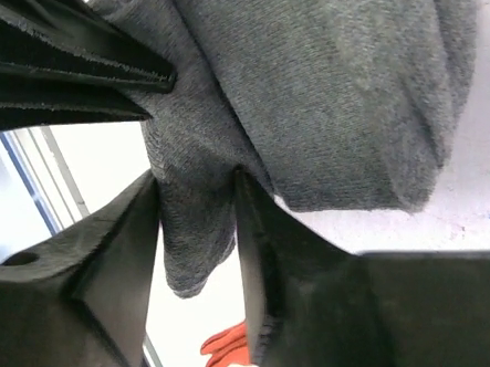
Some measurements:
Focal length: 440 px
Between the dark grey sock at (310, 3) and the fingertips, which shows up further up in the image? The dark grey sock at (310, 3).
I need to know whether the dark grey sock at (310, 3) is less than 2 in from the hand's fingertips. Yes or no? No.
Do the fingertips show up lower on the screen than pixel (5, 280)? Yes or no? No.
